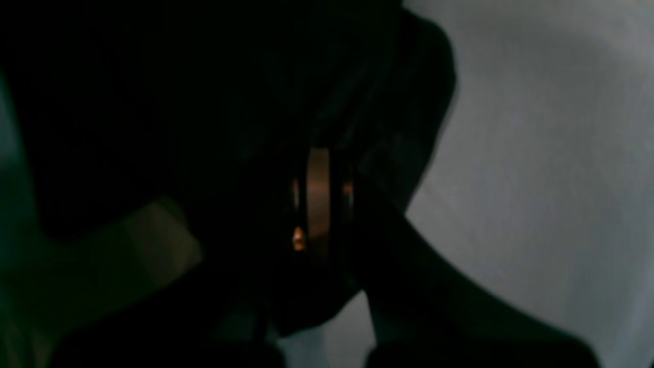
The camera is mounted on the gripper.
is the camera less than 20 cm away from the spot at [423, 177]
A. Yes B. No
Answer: A
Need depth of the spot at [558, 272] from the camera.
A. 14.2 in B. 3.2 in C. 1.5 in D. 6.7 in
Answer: D
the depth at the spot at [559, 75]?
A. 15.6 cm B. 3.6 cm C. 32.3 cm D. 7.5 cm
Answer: A
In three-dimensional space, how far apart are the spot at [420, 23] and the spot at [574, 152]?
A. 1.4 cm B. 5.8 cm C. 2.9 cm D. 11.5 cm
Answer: D
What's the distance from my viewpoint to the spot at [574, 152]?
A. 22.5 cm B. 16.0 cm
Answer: B
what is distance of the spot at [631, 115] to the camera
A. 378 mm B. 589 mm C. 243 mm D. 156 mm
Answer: D
